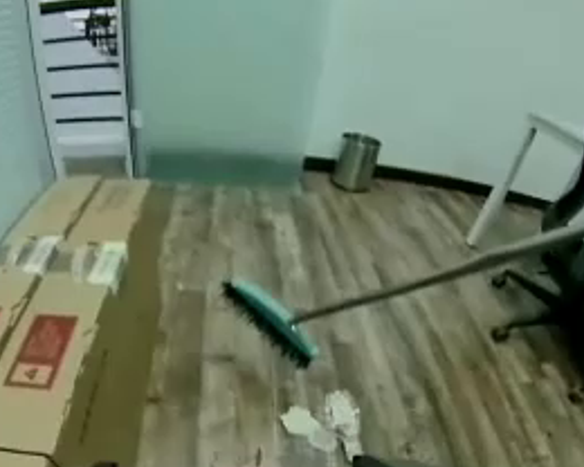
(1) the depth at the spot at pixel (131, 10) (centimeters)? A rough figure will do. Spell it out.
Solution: one hundred thirty-six centimetres
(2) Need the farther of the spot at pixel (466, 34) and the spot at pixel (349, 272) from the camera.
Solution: the spot at pixel (466, 34)
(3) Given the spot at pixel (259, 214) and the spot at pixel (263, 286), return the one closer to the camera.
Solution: the spot at pixel (263, 286)
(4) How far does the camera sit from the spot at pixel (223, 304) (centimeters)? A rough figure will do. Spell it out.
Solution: one hundred ten centimetres
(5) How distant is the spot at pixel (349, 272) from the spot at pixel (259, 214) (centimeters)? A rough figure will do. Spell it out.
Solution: fifty-four centimetres
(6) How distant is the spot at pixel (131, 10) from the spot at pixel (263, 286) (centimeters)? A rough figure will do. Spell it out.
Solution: one hundred forty centimetres
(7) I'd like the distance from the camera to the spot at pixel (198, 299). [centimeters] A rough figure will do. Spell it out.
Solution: one hundred ten centimetres
